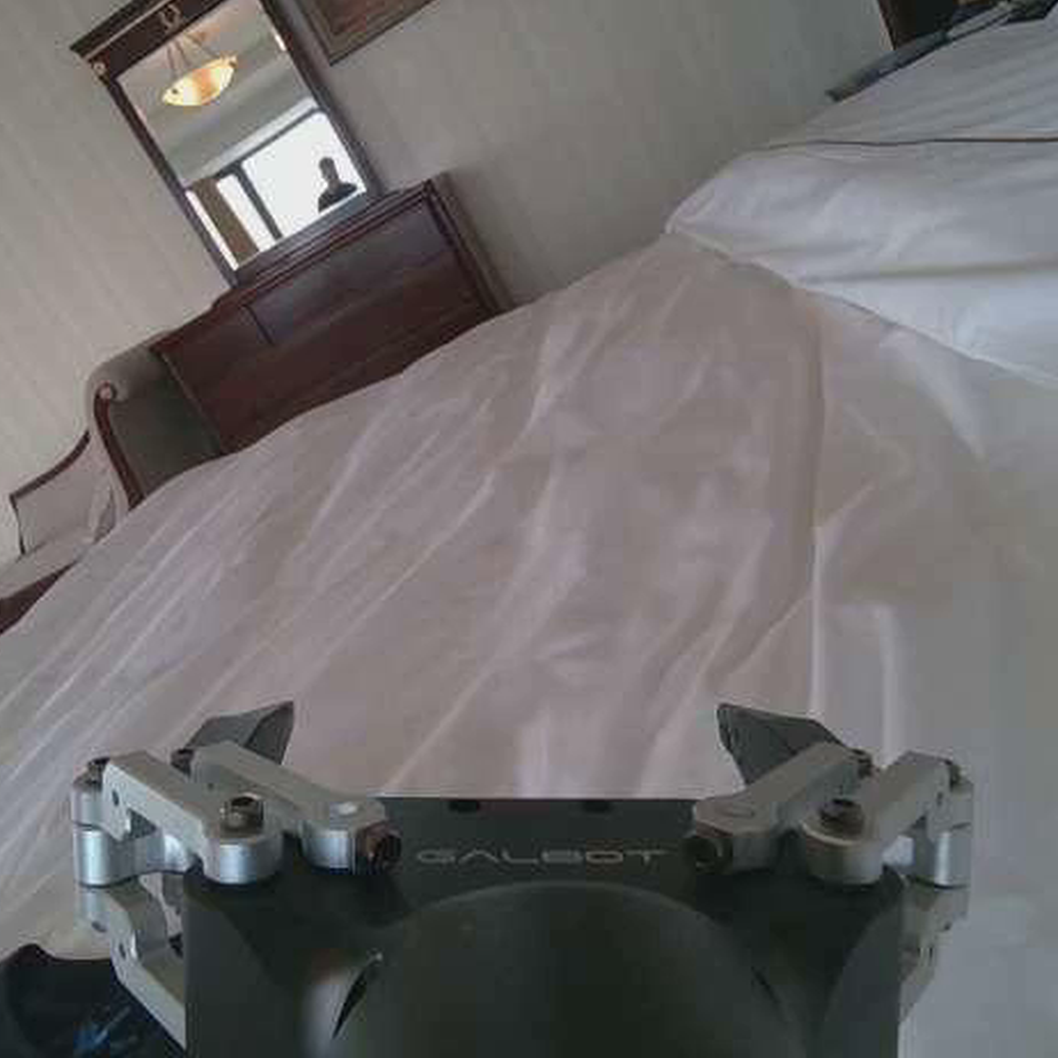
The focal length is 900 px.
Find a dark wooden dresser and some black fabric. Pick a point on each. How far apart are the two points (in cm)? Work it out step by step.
Dark wooden dresser: pixel (351, 308), depth: about 304.8 cm
Black fabric: pixel (35, 1006), depth: about 45.5 cm
Gap in the image plane: about 97.4 cm
Depth gap = 304.8 - 45.5 = 259.3 cm
Total distance = sqrt(gap in the image plane^2 + depth gap^2) = sqrt(97.4^2 + 259.3^2) = 277.0 cm
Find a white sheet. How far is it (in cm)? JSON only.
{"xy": [683, 486], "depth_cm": 59.7}
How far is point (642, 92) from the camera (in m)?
3.140
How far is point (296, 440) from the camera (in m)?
1.424
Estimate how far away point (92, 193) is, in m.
3.408
